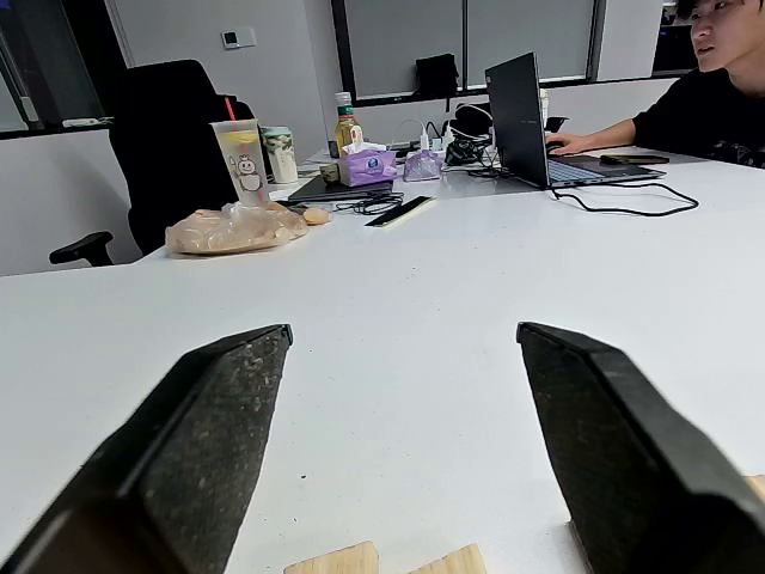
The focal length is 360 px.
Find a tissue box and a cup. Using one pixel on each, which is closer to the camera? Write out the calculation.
Tissue box: at (362, 168), depth ≈ 89.8 cm
Cup: at (277, 138), depth ≈ 101.0 cm
Compare the depths: 89.8 < 101.0
Closer to the camera: tissue box
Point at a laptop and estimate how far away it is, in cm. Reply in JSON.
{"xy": [538, 170], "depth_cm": 75.4}
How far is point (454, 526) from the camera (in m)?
0.17
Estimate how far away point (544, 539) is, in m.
0.16
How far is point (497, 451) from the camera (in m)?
0.20
